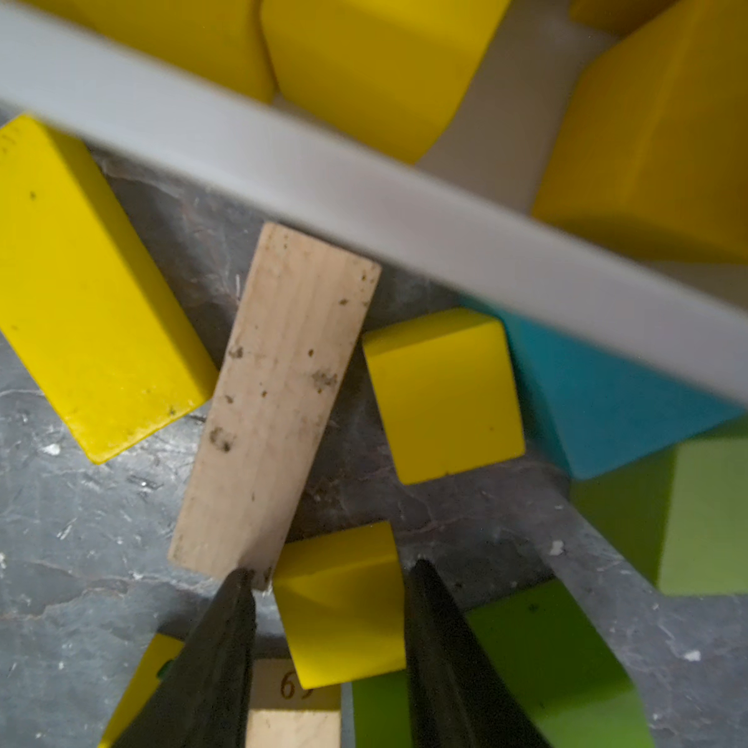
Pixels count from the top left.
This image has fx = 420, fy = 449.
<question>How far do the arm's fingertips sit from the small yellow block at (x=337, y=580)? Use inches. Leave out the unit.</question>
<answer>0.2</answer>
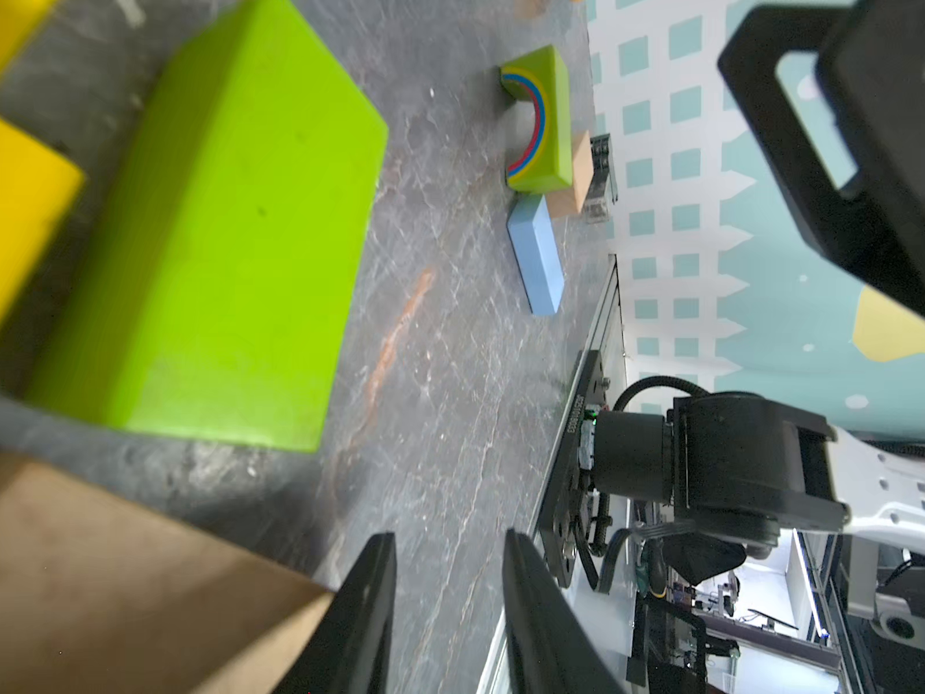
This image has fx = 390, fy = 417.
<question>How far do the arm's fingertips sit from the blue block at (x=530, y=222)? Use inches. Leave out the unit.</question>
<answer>6.1</answer>
